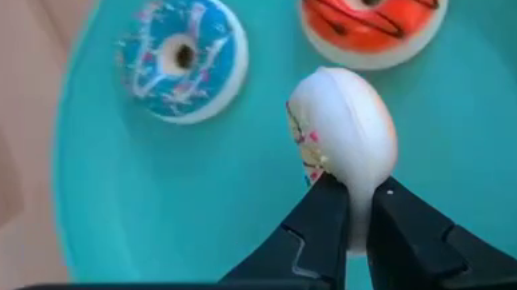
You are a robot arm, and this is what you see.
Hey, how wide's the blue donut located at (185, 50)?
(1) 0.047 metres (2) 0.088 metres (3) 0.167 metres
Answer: 1
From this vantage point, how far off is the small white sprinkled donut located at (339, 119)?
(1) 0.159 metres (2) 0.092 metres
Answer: 2
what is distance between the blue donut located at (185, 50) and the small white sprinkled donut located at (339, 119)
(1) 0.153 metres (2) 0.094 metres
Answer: 2
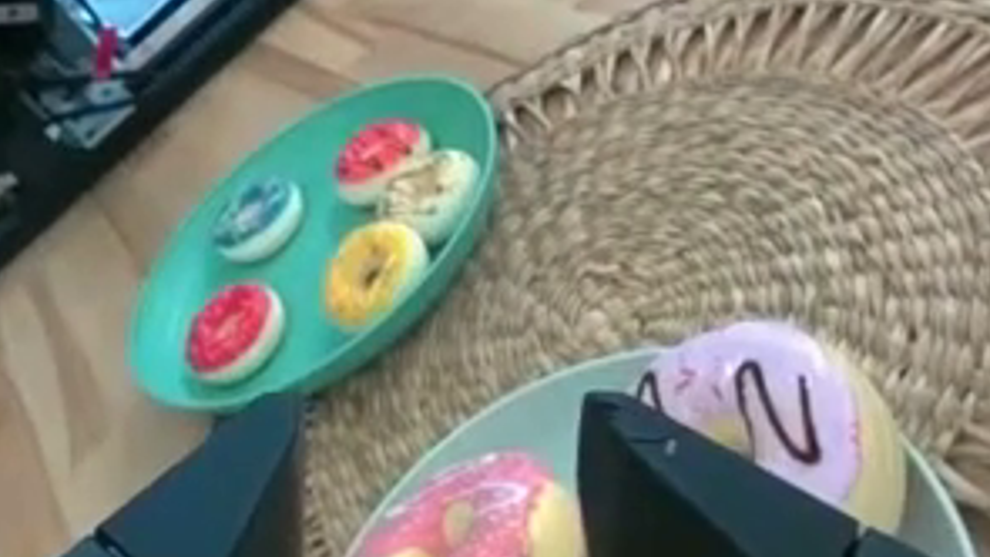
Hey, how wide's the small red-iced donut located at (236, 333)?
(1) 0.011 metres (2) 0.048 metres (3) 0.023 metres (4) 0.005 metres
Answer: 2
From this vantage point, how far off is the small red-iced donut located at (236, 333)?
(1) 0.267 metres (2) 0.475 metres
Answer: 2
